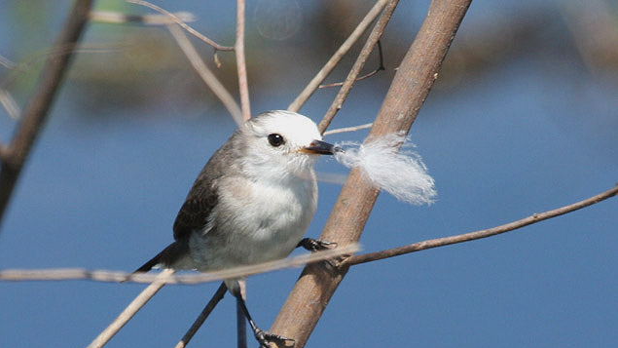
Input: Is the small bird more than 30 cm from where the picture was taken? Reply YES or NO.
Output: YES
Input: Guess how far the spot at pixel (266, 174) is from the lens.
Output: The range from the camera to the spot at pixel (266, 174) is 41.1 cm.
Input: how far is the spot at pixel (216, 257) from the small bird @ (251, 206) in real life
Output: The real-world distance between the small bird @ (251, 206) and the spot at pixel (216, 257) is approximately 2.8 cm.
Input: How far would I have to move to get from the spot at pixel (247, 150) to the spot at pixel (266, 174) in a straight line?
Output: In the real scene, the spot at pixel (247, 150) and the spot at pixel (266, 174) are separated by 1.5 cm, point to point.
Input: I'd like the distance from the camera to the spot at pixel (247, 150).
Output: The distance from the camera to the spot at pixel (247, 150) is 42.0 cm.
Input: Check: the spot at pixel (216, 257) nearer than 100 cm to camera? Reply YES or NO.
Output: YES
